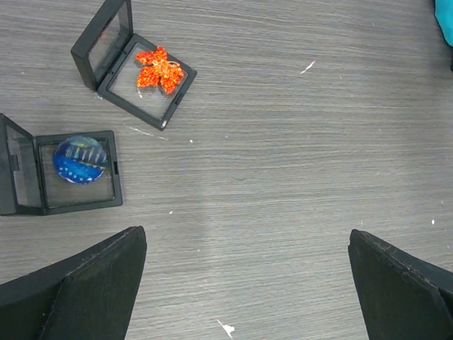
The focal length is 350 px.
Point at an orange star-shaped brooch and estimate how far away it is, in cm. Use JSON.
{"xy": [162, 71], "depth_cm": 33.2}
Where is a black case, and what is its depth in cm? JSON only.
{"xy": [34, 193], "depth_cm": 28.9}
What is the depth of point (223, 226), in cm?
35.2
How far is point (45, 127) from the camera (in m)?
0.312
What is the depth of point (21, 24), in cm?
31.4
